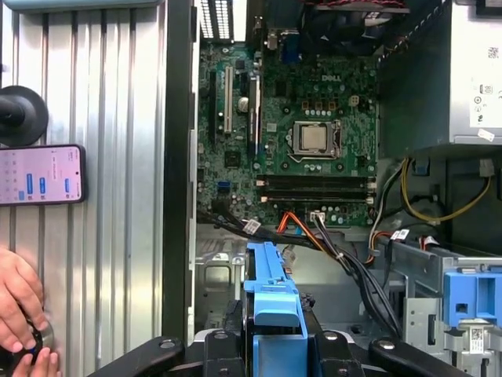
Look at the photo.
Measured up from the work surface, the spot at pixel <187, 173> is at 7 inches.
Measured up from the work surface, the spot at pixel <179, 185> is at 7 inches.
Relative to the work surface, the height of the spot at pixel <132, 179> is 0 inches.
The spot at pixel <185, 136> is 7 inches above the work surface.
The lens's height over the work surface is 17 inches.
